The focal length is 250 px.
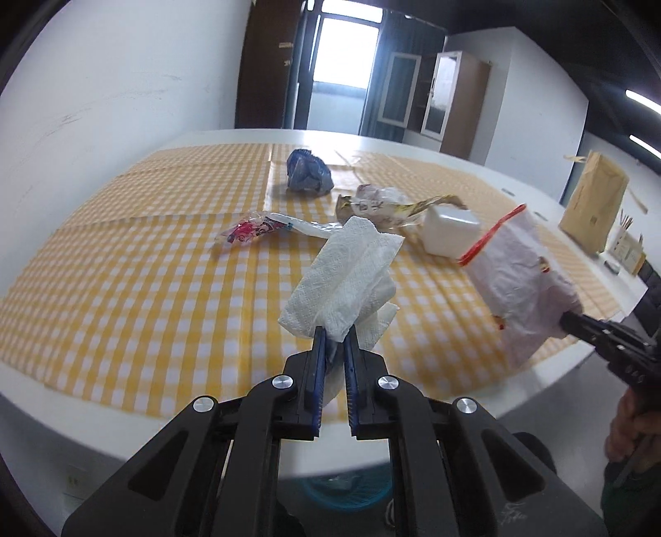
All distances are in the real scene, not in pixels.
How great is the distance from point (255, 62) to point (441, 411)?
101.81 inches

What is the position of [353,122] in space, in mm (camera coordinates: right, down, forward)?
(291, -2213, 3241)

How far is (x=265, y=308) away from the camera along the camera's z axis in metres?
0.201

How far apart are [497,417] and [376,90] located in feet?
11.941

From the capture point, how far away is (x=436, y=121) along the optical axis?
222.0 cm

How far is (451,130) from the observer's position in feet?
6.904

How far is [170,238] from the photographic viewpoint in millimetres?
256

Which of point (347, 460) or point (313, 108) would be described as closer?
point (347, 460)

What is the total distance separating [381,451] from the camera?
4.89 inches

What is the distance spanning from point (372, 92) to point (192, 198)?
3396 millimetres

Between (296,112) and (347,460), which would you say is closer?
(347,460)

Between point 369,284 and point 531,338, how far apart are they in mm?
138

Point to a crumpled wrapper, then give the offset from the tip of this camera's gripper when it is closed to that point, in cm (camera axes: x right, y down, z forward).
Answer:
(382,207), offset (5.5, -10.9, 14.5)

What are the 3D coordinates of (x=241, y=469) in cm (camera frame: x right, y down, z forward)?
(-2.2, 4.7, 4.4)

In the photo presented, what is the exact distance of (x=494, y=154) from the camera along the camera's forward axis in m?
2.011

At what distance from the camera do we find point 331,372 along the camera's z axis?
0.400ft

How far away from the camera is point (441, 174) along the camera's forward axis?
2.378 feet

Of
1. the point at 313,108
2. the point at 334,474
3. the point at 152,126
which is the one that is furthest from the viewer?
the point at 313,108
